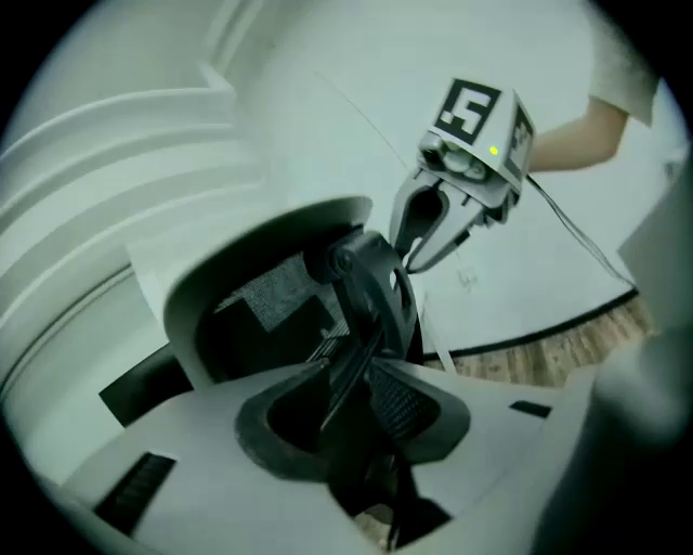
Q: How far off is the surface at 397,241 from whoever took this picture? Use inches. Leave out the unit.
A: 7.6
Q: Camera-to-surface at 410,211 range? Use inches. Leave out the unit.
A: 7.1
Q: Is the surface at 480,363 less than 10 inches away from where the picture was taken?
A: No
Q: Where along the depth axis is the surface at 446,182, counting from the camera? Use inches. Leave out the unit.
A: 5.5
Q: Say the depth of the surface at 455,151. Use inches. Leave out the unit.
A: 4.4
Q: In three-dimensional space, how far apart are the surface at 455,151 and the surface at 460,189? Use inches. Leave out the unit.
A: 1.4
